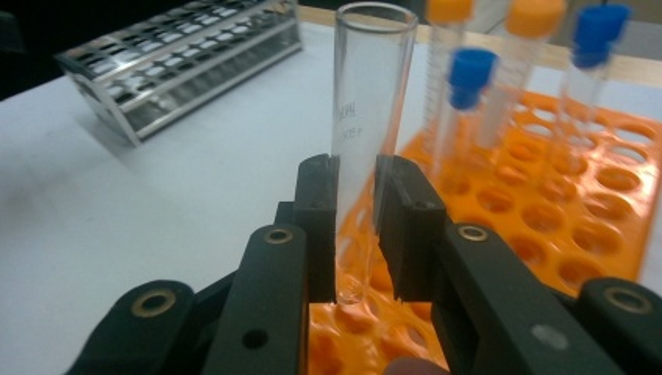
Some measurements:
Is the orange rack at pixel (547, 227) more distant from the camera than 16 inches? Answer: No
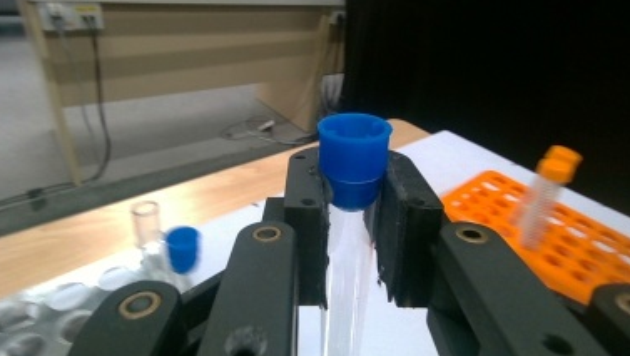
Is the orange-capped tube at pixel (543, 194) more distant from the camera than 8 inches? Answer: Yes
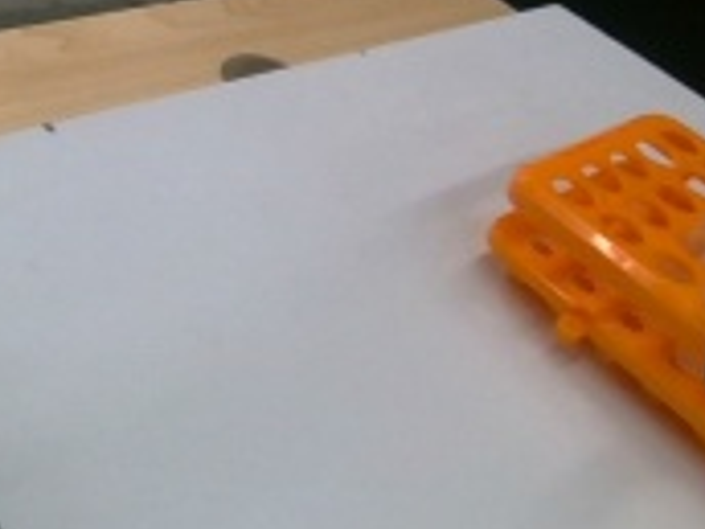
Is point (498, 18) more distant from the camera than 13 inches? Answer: Yes
